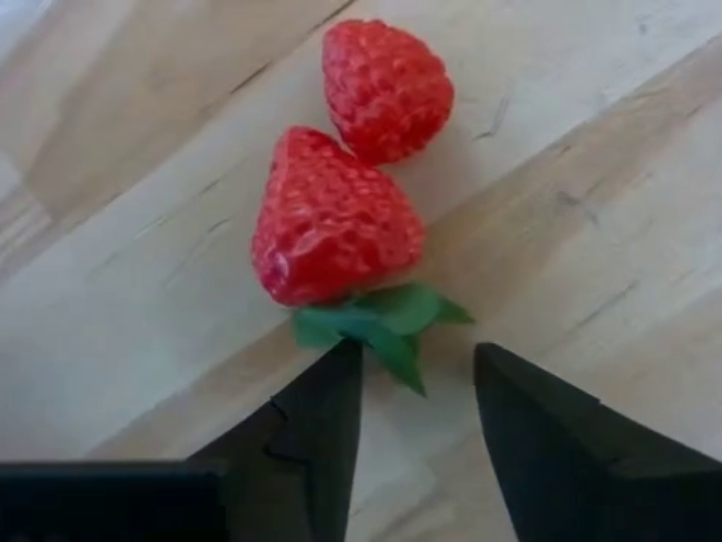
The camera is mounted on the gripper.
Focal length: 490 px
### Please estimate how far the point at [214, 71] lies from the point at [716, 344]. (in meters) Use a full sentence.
The distance of the point at [214, 71] from the point at [716, 344] is about 0.126 meters.

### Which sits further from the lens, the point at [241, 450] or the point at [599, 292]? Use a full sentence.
In this photo, of the point at [599, 292] and the point at [241, 450], the more distant one is the point at [599, 292].

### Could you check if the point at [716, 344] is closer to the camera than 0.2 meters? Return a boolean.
True

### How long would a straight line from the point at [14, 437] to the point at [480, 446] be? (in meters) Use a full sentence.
The point at [14, 437] and the point at [480, 446] sit about 0.117 meters from each other.

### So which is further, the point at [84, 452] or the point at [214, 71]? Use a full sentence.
Out of the point at [84, 452] and the point at [214, 71], the one further from the camera is the point at [84, 452].

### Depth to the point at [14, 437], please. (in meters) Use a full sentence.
Seen from the camera, the point at [14, 437] lies at a depth of 0.124 meters.

